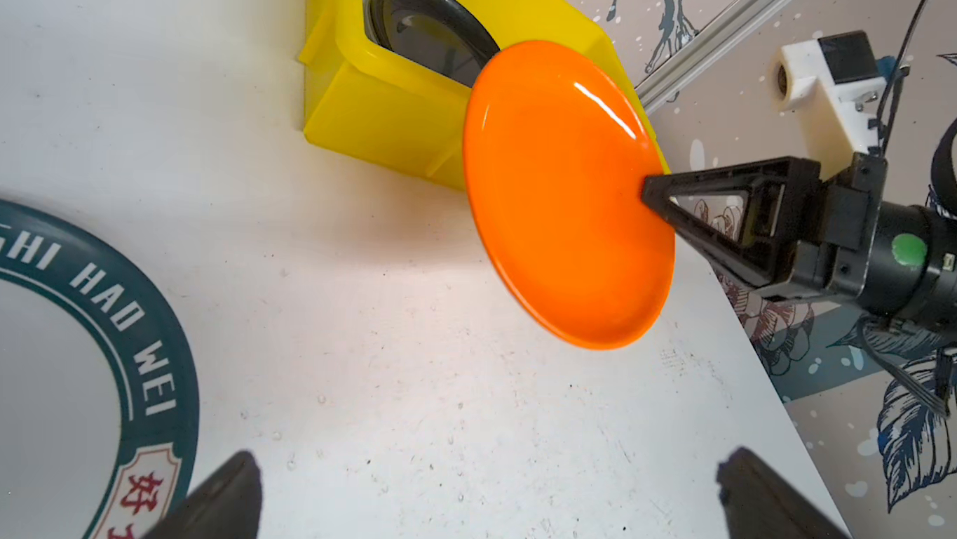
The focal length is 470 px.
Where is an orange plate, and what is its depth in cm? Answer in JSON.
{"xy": [559, 151], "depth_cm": 25.0}
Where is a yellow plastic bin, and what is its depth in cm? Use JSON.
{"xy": [382, 108], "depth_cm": 30.8}
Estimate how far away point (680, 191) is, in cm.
27.3
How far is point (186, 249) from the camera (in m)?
0.24
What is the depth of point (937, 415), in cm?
56.7
